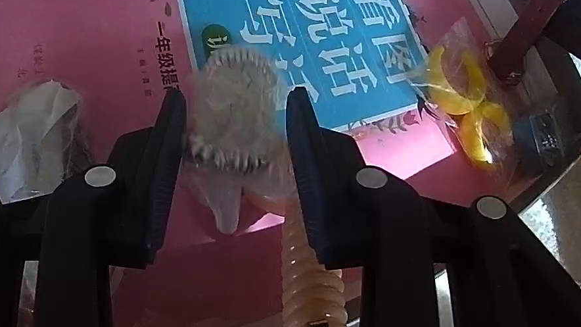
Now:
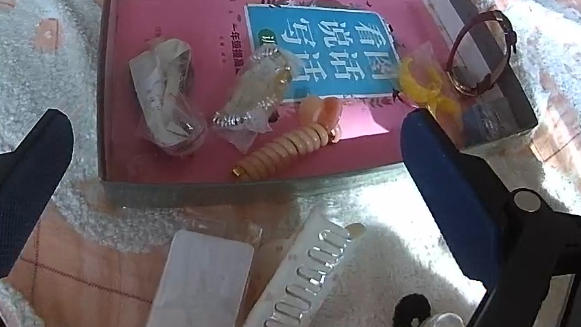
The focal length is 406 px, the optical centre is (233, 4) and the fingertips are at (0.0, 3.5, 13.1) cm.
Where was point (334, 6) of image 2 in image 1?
out of view
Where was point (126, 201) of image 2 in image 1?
out of view
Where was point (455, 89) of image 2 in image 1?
[498, 86]
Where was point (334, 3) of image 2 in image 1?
out of view
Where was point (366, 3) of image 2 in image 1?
out of view
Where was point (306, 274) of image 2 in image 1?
out of view
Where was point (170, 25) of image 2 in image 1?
[57, 39]
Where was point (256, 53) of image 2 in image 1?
[201, 72]
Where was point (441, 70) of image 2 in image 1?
[482, 58]
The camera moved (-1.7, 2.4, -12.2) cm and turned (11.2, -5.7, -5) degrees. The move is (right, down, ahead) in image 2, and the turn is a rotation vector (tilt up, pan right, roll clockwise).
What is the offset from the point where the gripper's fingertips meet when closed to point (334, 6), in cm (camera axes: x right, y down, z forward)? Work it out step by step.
Match in image 1: out of view, so can't triangulate
Depth ≈ 33.0 cm
Right of the camera = (x - centre x) · depth / focal length = (334 - 233) · 33.0 / 406 = 8.2 cm
Down from the camera = (y - centre y) · depth / focal length = (6 - 4) · 33.0 / 406 = 0.2 cm
Offset = (right, down, depth) - fingertips = (8.2, 0.2, 33.0) - (0.0, 3.5, 13.1) = (8.2, -3.3, 19.9) cm
Is that point where the fingertips would close? no
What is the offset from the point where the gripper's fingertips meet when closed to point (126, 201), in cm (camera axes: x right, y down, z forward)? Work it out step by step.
Match in image 1: out of view, so can't triangulate
Depth ≈ 17.8 cm
Right of the camera ≈ -5.3 cm
Down from the camera ≈ 9.7 cm
Offset = (right, down, depth) - fingertips = (-5.3, 9.7, 17.8) - (0.0, 3.5, 13.1) = (-5.3, 6.2, 4.7) cm
Is that point where the fingertips would close? no
